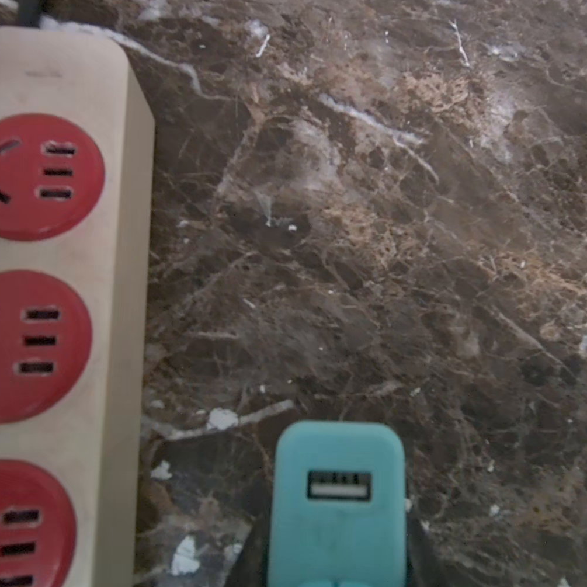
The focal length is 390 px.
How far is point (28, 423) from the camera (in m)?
0.097
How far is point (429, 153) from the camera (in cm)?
16.9
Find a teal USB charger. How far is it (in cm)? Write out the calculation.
Pixel: (339, 514)
Edge pixels: (269, 544), (405, 544)
Size in the image = 405 - 269 = 136 px
Physical size ~ 2.5 cm
Depth = focal length * physical size / size in the image = 390 * 2.5 / 136 = 7.2 cm
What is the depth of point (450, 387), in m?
0.146
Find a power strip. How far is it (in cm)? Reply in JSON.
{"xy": [4, 558], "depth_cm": 8.8}
